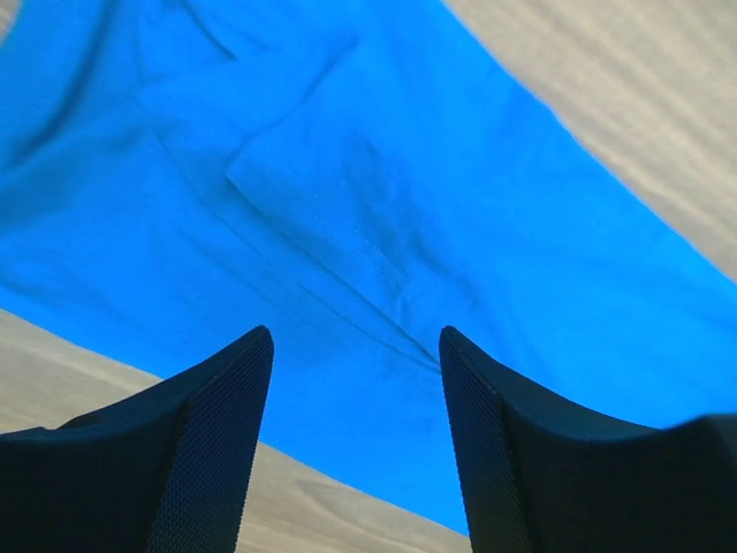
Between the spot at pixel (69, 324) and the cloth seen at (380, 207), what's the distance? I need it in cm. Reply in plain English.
Roughly 14.9 cm.
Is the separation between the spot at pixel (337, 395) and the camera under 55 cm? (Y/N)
Y.
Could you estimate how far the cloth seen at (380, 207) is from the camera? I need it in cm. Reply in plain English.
Approximately 20.9 cm.
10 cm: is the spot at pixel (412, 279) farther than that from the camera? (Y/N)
Y.
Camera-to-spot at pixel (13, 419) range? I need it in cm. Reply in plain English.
Around 20.5 cm.
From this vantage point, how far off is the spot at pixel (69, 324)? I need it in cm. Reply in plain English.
19.9 cm, roughly.
